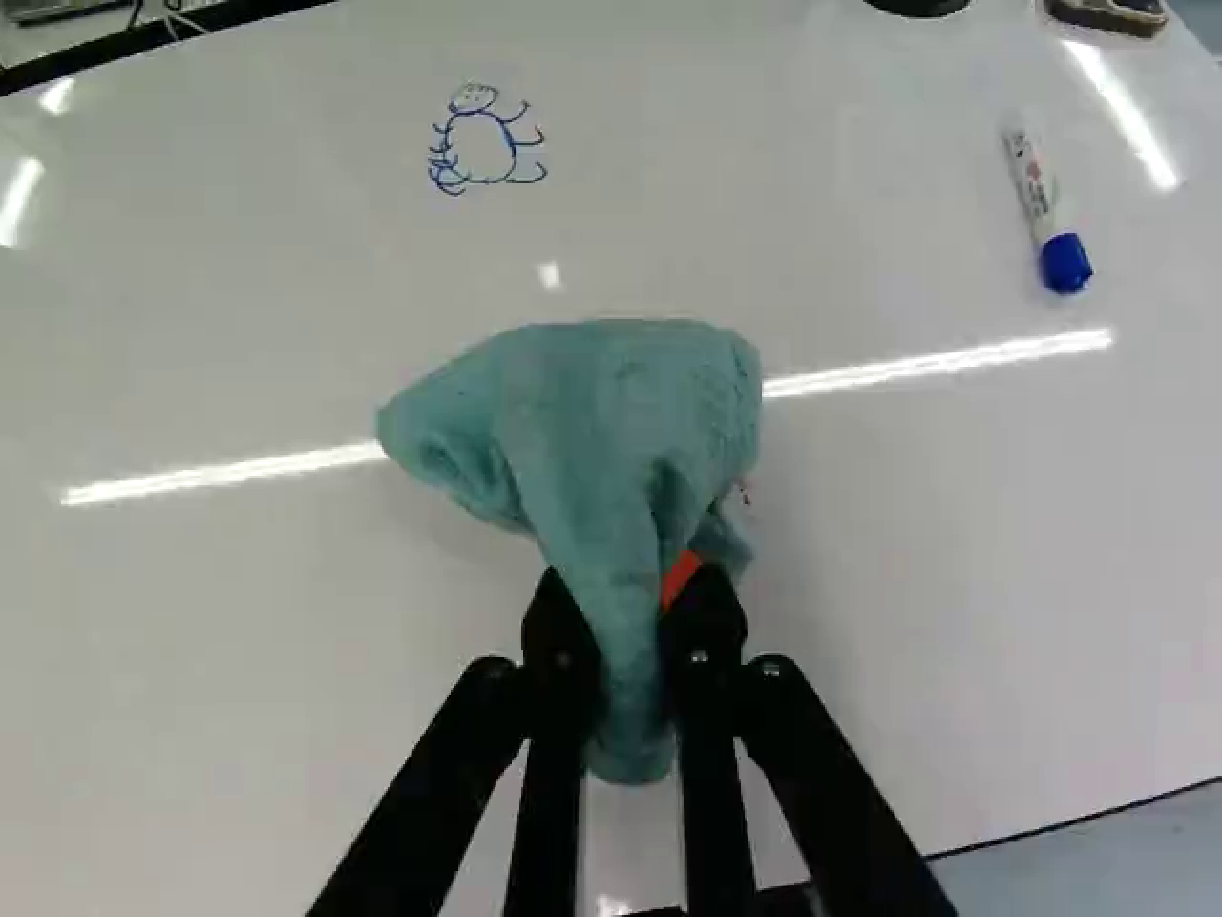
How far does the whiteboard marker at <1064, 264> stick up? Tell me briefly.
It's 16 millimetres tall.
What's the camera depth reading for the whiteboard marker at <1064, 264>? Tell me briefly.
Maybe 228 millimetres.
